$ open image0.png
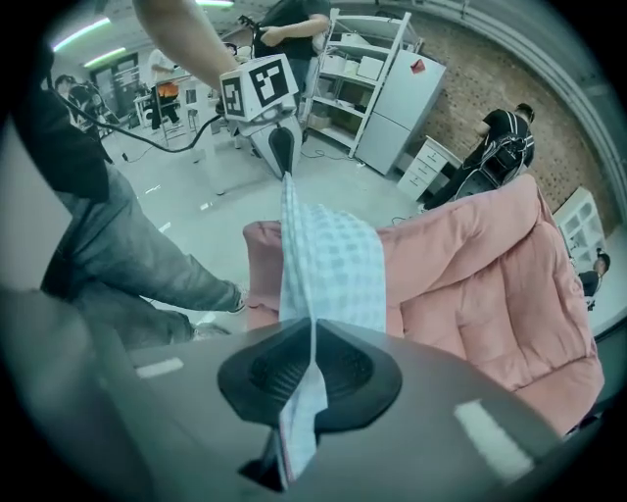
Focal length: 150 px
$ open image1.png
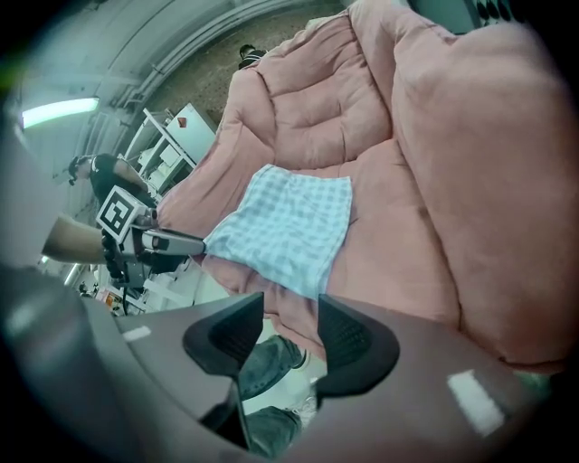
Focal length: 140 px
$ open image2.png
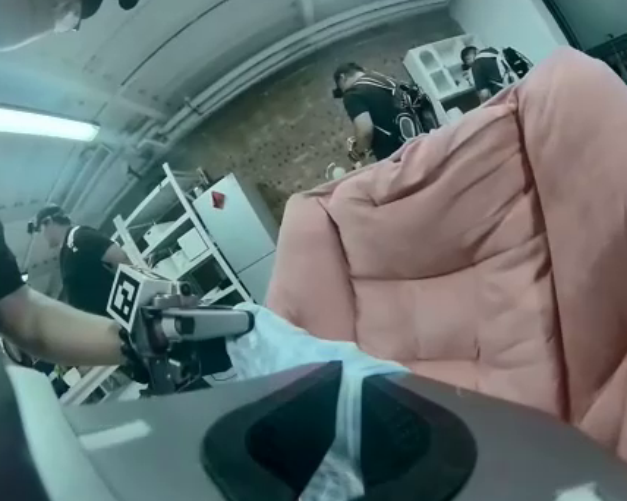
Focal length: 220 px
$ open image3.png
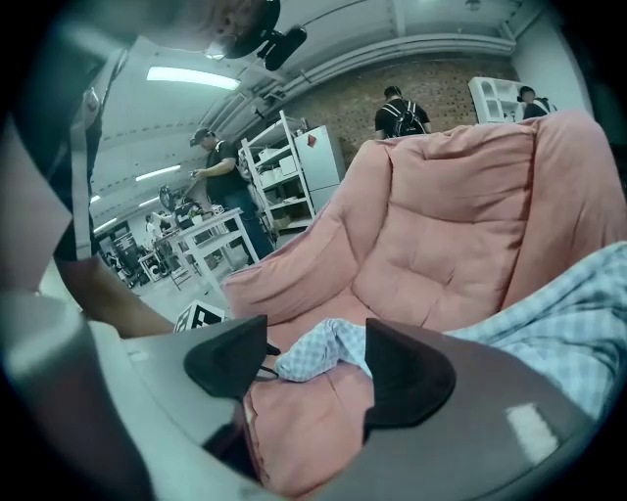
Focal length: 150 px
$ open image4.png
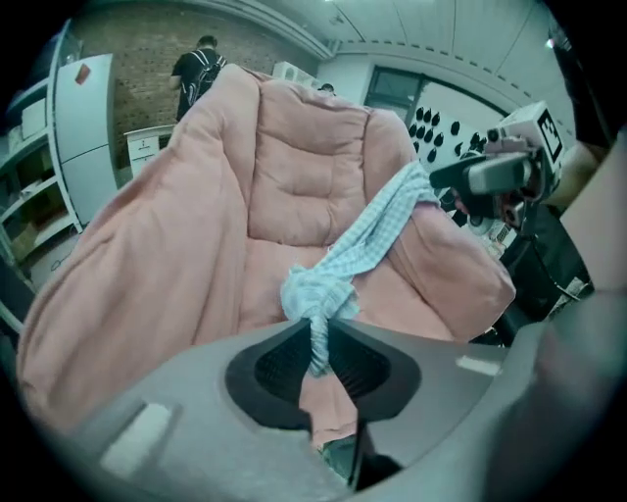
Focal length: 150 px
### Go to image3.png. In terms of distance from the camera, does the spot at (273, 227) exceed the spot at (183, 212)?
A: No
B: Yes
B

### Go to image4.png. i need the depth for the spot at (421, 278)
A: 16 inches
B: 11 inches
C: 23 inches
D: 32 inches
B

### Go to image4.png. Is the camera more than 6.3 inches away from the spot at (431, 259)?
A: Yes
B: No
A

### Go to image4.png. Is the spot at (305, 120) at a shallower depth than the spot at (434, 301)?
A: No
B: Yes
A

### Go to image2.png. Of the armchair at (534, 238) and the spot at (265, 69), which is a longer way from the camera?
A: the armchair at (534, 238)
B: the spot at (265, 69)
B

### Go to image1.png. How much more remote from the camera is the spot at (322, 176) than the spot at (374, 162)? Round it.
5 inches

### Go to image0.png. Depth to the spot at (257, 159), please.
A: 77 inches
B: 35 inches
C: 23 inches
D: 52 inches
D

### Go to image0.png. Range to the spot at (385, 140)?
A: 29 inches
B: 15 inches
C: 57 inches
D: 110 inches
C

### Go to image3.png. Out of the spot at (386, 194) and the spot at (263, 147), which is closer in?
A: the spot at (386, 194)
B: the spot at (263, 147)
A

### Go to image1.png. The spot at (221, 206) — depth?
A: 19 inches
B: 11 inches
B

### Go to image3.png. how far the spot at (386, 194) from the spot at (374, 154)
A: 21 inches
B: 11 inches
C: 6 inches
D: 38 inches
C

